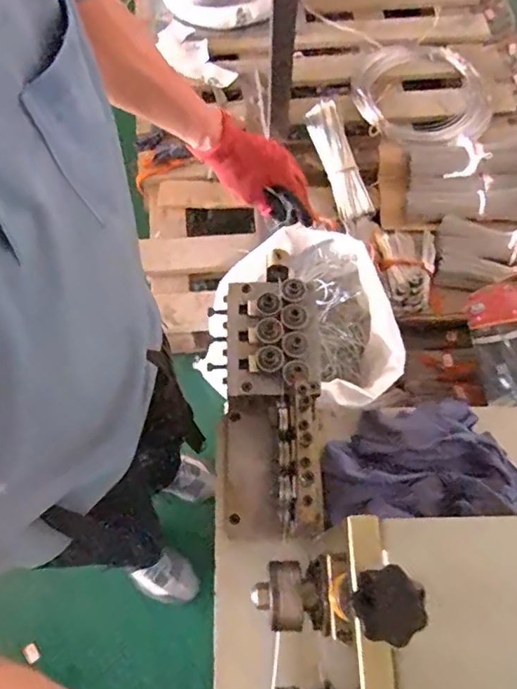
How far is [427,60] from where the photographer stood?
5.304 feet

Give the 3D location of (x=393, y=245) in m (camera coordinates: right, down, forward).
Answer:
(0.319, -0.231, 1.282)

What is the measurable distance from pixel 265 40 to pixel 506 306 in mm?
1020

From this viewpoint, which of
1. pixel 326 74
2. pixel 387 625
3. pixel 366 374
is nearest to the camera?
pixel 387 625

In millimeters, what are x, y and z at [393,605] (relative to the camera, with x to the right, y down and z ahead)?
(88, 171, 343)

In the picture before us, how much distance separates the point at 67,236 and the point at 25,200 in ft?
0.14

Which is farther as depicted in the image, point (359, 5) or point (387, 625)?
point (359, 5)

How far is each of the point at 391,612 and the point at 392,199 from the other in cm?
123.7

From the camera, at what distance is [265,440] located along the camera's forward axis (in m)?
0.69

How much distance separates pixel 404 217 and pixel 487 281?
309mm

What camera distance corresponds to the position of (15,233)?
10.13 inches

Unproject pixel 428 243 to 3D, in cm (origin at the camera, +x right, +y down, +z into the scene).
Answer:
(41.1, -24.2, 130.8)

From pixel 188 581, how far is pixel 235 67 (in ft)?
4.55

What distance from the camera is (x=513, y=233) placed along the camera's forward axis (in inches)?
51.03

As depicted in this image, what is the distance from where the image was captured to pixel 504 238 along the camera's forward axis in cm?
130.2

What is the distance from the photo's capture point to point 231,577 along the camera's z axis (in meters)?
0.62

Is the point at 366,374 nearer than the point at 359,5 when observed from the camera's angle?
Yes

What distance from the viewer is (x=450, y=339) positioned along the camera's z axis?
124.8cm

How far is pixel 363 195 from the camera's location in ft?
4.46

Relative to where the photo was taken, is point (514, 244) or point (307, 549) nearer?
point (307, 549)

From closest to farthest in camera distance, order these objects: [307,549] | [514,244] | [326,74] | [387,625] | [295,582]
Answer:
1. [387,625]
2. [295,582]
3. [307,549]
4. [514,244]
5. [326,74]

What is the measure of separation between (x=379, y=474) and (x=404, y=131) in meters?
1.15

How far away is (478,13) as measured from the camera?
5.548 ft
